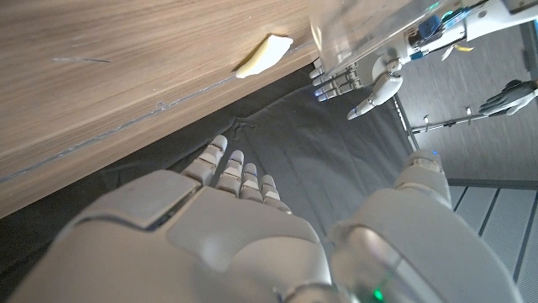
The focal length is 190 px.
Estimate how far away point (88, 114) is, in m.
0.22
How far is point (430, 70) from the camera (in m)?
1.47
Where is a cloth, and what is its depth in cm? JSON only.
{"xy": [265, 54], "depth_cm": 32.8}
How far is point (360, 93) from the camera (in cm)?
87.1
